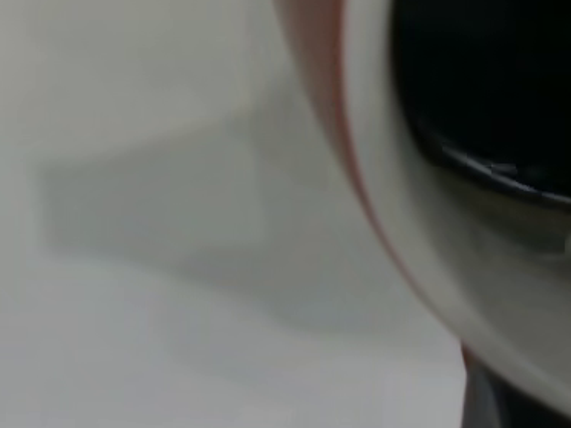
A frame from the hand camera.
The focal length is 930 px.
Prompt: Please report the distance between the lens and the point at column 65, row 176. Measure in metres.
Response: 0.19 m

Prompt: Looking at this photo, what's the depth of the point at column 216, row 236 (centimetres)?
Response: 20 cm

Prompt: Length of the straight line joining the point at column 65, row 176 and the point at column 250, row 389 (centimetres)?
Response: 7 cm

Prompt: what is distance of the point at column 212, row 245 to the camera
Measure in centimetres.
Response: 20 cm

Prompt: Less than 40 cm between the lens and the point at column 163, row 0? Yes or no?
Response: yes

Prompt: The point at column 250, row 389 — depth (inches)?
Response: 9 in

